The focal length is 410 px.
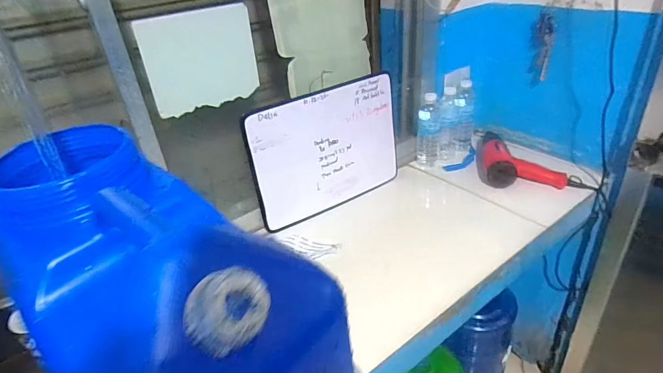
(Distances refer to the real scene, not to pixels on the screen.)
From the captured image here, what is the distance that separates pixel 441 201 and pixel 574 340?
59.2 centimetres

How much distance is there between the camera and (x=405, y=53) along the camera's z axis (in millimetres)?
1143

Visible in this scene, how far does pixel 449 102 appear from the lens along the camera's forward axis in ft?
3.56

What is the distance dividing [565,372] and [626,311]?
1.339ft

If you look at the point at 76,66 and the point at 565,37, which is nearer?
the point at 76,66

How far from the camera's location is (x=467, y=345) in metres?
1.32

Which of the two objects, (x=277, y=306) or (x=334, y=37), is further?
(x=334, y=37)

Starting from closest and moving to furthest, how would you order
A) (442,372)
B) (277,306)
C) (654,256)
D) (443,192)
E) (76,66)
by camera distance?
(277,306) < (76,66) < (442,372) < (443,192) < (654,256)

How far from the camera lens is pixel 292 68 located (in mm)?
844

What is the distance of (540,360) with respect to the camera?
56.78 inches

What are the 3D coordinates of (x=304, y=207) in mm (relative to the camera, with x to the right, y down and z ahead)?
(-65, 50, 967)

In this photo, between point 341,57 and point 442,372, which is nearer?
point 341,57

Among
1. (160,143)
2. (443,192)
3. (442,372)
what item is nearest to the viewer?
(160,143)

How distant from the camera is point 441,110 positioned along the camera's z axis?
1074 millimetres

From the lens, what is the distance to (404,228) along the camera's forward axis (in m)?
1.25

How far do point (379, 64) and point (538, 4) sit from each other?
1.508 ft

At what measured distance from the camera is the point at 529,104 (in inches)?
44.11

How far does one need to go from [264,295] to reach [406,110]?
1.09 meters

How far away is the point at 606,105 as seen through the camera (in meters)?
0.92

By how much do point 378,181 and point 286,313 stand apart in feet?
2.79

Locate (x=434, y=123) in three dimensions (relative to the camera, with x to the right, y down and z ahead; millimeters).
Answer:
(274, -167, 1075)

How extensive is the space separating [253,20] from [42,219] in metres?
0.86

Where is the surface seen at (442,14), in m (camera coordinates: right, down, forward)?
(0.278, -0.430, 1.011)
